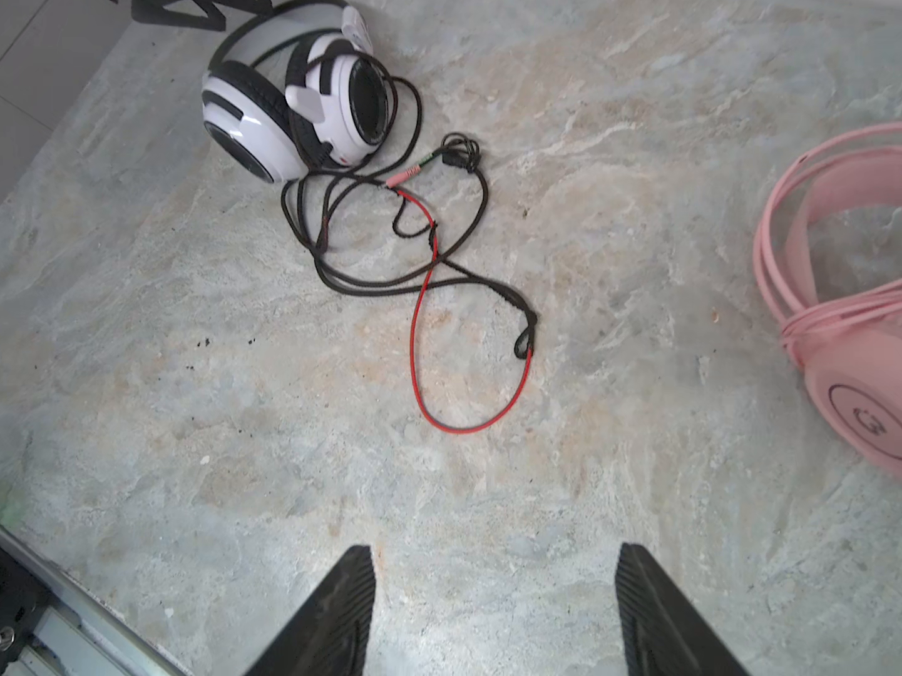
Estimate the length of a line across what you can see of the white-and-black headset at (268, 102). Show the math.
True span ~ 14.9 cm
Edges: (205, 127), (373, 63)
Span in the image = sqrt((373 - 205)**2 + (127 - 63)**2) = 180 px
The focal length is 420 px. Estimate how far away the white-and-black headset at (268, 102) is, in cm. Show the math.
Depth = focal length * true span / span in the image = 420 * 14.9 / 180 = 34.8 cm
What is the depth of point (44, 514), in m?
0.383
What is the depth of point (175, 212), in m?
0.452
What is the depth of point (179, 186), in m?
0.461
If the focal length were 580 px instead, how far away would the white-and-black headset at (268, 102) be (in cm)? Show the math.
Depth = focal length * true span / span in the image = 580 * 14.9 / 180 = 48.0 cm
